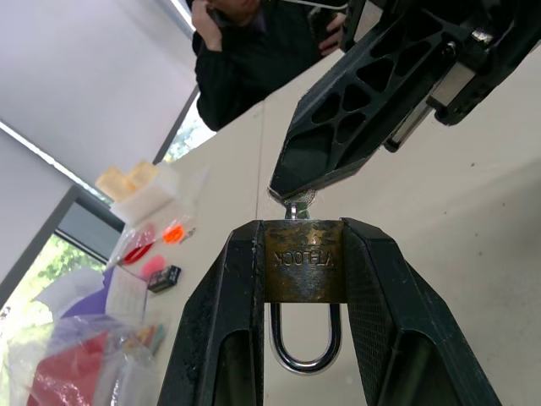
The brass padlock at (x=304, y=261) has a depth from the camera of 3.7in.
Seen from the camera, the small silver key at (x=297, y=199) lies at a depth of 4.3in.
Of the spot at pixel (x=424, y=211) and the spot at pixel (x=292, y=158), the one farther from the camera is the spot at pixel (x=424, y=211).
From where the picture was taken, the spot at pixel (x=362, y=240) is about 3.1in away.
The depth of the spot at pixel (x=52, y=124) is 37.2in.
